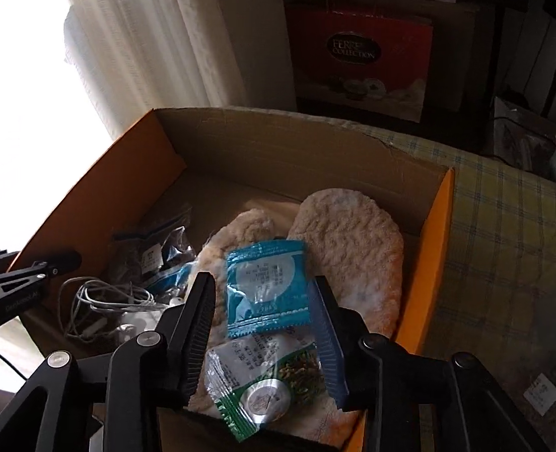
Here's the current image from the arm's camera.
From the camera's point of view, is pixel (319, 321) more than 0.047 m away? yes
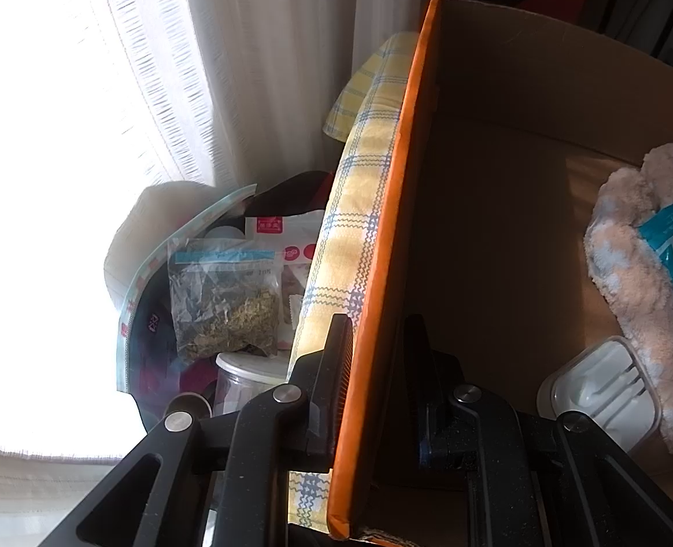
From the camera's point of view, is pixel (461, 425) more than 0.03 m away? yes
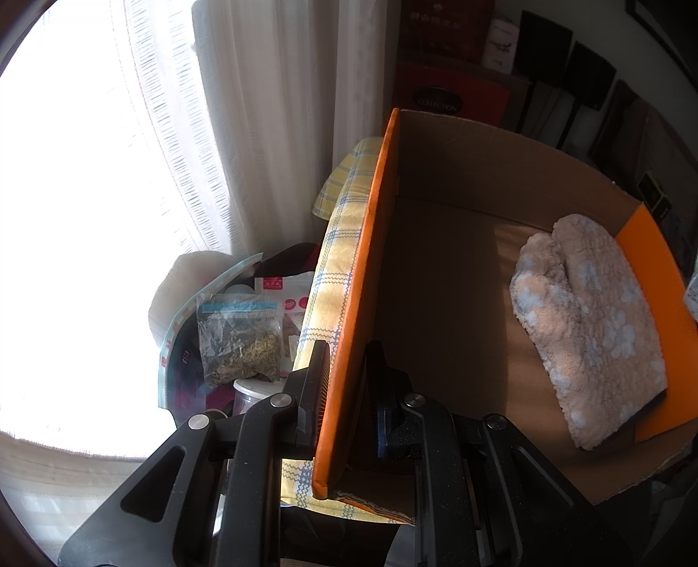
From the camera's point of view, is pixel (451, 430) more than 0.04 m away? yes
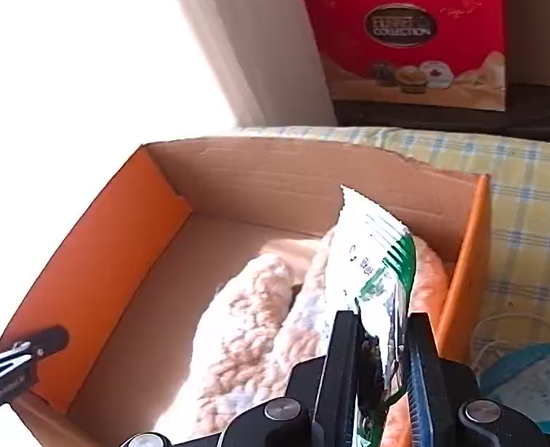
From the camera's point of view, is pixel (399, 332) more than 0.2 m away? no
